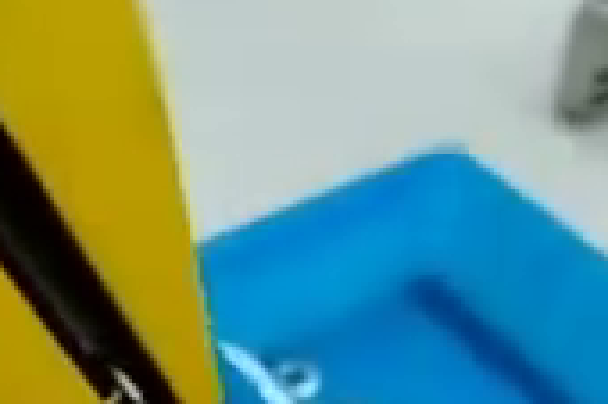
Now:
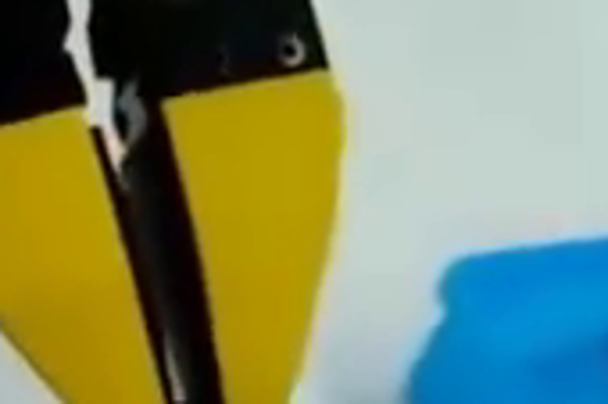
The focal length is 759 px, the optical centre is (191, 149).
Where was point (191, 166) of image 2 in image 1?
moved
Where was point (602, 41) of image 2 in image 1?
[353, 10]
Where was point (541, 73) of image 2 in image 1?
[290, 60]
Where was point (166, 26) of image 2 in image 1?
moved
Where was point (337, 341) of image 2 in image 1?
hidden
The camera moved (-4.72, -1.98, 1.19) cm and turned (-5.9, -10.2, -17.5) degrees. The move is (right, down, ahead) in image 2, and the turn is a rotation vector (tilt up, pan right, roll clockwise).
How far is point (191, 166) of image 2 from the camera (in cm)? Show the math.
Match in image 1: it moved, so can't triangulate
Depth: about 7.9 cm
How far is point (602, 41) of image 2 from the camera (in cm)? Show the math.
Match in image 1: (353, 10)
Lens distortion: too large to triangulate
Depth: about 43.7 cm
